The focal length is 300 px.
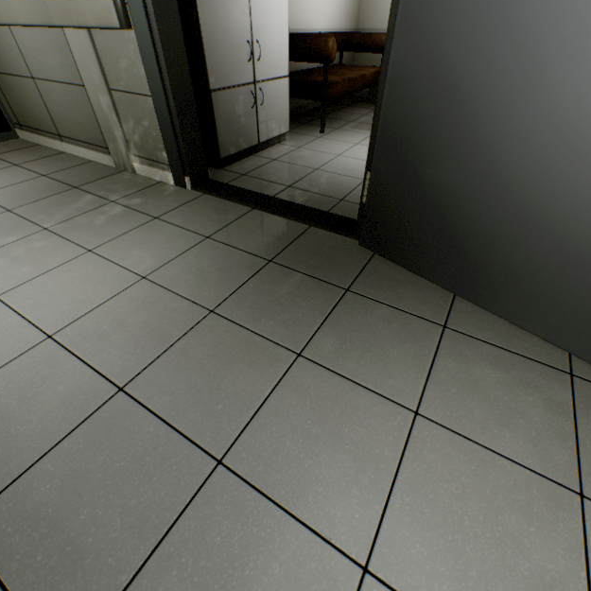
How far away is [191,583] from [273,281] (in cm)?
122

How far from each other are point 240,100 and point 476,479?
318cm

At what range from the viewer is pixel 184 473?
3.13ft

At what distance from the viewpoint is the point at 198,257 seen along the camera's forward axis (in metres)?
1.83

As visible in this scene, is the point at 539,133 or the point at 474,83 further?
the point at 474,83

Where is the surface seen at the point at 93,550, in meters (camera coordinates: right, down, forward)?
(-0.54, 0.68, 0.81)

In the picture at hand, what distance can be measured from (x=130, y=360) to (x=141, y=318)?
0.25 meters

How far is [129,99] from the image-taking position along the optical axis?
7.77 feet

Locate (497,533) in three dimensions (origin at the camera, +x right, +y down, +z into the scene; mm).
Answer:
(568, 668, 843)

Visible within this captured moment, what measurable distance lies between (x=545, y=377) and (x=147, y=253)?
2.11 m

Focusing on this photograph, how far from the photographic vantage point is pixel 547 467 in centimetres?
97

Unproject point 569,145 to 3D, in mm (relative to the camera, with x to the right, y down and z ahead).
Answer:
(904, -496, 991)

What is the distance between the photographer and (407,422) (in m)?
1.08

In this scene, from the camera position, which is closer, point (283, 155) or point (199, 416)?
point (199, 416)

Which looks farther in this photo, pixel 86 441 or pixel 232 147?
pixel 232 147

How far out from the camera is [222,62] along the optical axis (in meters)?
2.48

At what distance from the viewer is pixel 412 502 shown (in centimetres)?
90

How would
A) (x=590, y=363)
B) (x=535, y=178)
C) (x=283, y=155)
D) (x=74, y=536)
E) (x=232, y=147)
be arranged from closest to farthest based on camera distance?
(x=74, y=536)
(x=535, y=178)
(x=590, y=363)
(x=232, y=147)
(x=283, y=155)

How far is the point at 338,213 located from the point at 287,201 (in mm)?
407

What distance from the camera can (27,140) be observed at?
357 cm

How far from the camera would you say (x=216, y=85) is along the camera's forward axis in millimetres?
2500

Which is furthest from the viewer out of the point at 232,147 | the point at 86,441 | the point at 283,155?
the point at 283,155

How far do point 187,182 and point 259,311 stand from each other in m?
1.62
